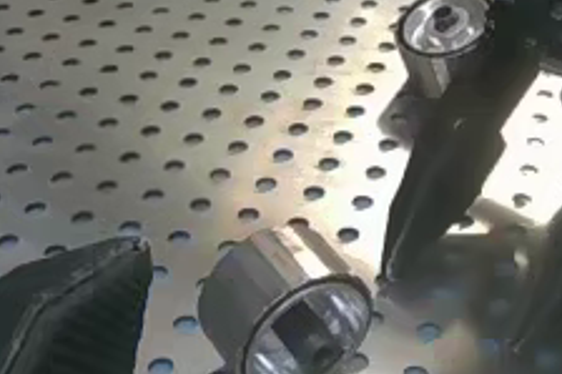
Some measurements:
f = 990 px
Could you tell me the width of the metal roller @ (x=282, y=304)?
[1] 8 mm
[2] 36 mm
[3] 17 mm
[2] 36 mm
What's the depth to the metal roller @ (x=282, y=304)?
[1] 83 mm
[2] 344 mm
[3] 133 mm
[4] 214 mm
[4] 214 mm
